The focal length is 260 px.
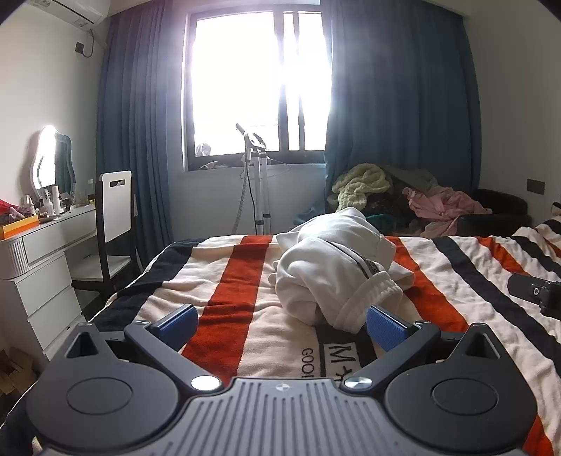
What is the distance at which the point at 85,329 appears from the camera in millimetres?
76

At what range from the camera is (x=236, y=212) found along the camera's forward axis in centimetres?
191.0

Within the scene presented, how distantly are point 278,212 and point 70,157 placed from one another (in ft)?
5.327

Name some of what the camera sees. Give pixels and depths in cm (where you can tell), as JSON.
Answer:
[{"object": "striped bed cover", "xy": [224, 281], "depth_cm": 60.2}, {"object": "garment steamer stand", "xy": [259, 181], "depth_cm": 178.3}, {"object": "crumpled white zip-up garment", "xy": [333, 270], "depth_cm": 38.9}, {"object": "white dresser", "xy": [42, 260]}, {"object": "chair", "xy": [112, 225], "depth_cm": 124.1}]

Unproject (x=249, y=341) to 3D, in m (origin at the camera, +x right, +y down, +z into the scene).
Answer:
(-0.053, 0.149, 0.397)

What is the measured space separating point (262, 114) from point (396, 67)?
3.660 feet

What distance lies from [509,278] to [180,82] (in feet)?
7.361

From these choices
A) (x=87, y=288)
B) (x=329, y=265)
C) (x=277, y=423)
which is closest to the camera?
(x=277, y=423)

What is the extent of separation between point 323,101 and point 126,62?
1.637m

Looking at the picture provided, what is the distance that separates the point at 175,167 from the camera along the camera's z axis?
71.85 inches

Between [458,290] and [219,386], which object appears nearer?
[219,386]

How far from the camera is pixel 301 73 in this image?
1718 mm

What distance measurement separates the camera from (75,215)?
108.7 cm

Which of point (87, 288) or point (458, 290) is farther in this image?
point (87, 288)

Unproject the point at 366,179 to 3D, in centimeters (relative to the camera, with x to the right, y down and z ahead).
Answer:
(52.1, -42.1, 156.7)

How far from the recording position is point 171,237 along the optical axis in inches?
75.14

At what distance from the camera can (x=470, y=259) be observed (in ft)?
2.085

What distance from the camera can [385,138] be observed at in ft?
5.513
